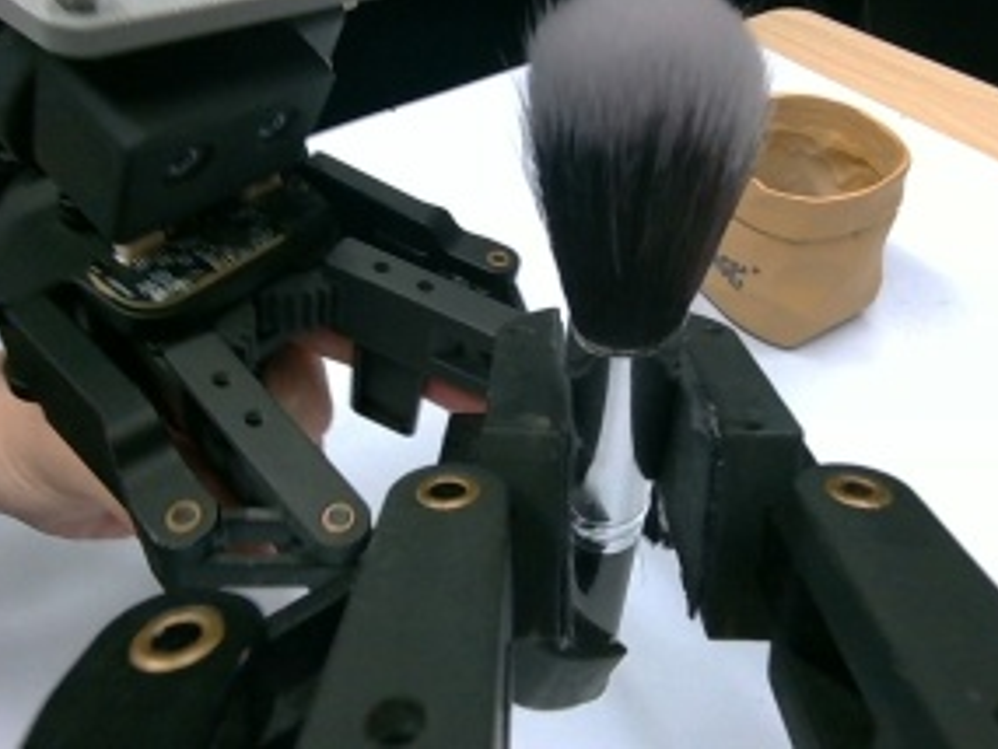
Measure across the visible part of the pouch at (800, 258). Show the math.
True span ≈ 9.6 cm
Opposite edges: (771, 340), (855, 110)
Span in pixels = sqrt((855 - 771)^2 + (340 - 110)^2) = 245 px
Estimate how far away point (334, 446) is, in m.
0.299
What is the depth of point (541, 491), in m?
0.072
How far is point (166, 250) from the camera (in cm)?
14.4
